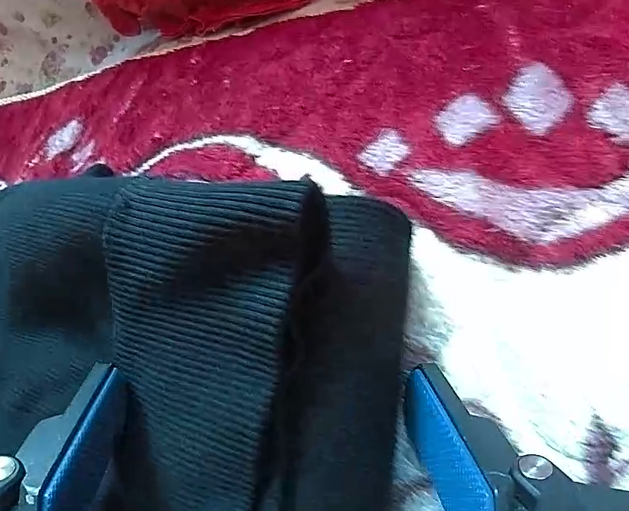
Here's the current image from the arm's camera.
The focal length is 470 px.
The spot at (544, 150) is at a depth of 0.132 metres.
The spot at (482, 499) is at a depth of 0.070 metres.
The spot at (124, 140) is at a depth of 0.236 metres.
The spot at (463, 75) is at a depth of 0.159 metres.
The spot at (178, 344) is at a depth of 0.105 metres.
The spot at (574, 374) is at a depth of 0.105 metres.
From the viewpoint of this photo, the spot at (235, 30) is 0.296 metres away.
